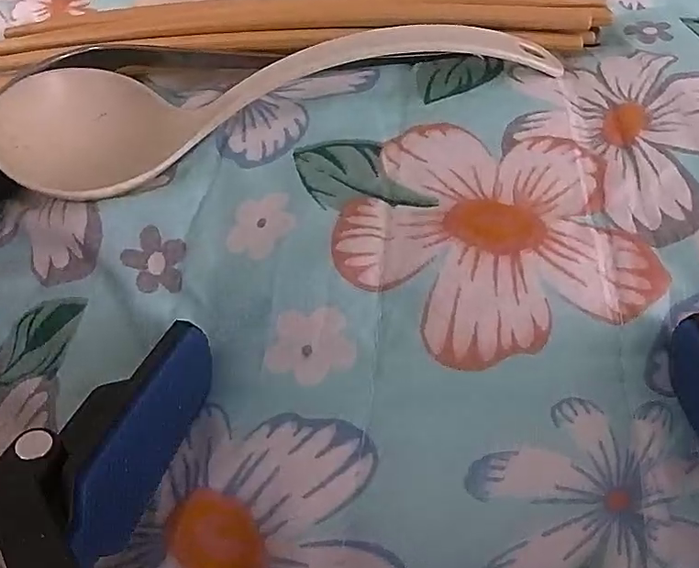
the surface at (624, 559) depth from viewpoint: 77 millimetres.
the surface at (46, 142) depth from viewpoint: 144 millimetres.
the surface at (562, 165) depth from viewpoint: 131 millimetres.
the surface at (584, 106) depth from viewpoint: 144 millimetres.
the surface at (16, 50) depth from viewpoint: 185 millimetres.
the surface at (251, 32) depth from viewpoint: 169 millimetres.
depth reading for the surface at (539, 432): 93 millimetres.
